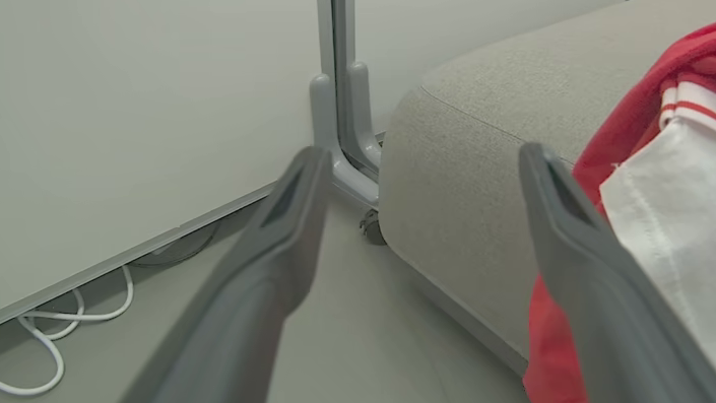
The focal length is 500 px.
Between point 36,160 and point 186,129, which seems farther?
point 186,129

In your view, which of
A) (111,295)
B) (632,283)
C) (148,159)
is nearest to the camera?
(632,283)

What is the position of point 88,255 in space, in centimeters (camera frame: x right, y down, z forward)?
(-34.6, 6.6, 71.7)

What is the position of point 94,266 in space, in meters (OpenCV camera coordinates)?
(-0.344, 0.082, 0.730)

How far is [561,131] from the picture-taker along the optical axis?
43.2cm

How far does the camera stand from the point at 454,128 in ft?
1.648

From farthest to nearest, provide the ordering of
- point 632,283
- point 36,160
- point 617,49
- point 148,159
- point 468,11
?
point 468,11
point 148,159
point 36,160
point 617,49
point 632,283

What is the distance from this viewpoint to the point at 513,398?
61.6 cm

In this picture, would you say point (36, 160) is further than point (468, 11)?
No

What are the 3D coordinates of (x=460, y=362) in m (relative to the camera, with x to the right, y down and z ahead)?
(0.135, 0.208, 0.664)

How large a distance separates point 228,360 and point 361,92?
2.727 ft

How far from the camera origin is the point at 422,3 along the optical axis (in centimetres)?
86.7

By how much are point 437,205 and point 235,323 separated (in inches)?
18.95

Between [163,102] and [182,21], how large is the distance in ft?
0.354

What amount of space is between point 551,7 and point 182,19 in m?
0.887

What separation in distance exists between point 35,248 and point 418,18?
2.196ft

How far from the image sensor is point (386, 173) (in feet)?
2.043

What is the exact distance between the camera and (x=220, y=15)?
66.0 cm

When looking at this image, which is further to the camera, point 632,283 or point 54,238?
point 54,238

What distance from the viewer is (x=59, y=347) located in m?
0.730

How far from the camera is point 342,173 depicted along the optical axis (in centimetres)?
87.4

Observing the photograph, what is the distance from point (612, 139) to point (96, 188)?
2.101 feet

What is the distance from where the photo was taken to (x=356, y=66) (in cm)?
84.1
